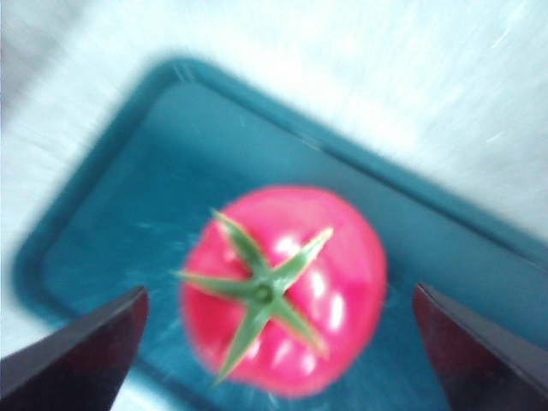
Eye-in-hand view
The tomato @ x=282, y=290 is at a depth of 122 mm.
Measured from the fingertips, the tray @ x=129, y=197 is 115 mm away.
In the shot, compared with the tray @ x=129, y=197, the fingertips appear lower.
